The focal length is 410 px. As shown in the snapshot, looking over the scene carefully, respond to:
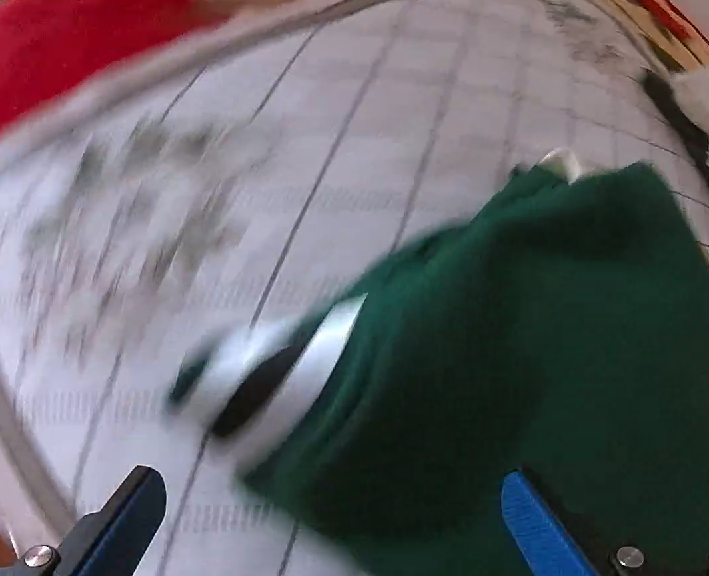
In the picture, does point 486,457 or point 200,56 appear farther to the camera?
point 200,56

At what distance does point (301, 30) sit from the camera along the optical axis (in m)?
0.267

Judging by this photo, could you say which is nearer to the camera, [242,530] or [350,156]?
[242,530]

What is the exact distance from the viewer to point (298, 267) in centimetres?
20.7

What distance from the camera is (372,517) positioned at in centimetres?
16.0

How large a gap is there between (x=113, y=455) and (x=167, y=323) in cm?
7.5

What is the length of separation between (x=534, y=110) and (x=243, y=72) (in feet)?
0.713

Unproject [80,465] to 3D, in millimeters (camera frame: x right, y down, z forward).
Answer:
(-143, 88, 163)

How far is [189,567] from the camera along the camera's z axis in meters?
0.144

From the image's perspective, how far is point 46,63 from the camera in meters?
0.231

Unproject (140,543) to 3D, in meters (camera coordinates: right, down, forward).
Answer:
(-0.051, 0.060, 0.074)

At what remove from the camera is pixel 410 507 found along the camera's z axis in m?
0.162

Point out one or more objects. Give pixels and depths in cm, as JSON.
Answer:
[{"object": "dark green garment", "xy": [529, 364], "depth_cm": 17.9}, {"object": "white quilted bedspread", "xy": [262, 177], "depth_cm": 22.4}]

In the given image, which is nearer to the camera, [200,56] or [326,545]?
[326,545]

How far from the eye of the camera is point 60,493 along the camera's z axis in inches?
6.25

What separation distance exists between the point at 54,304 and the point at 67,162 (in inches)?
4.09

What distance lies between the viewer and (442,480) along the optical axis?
0.538 feet

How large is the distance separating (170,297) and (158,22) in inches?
9.70
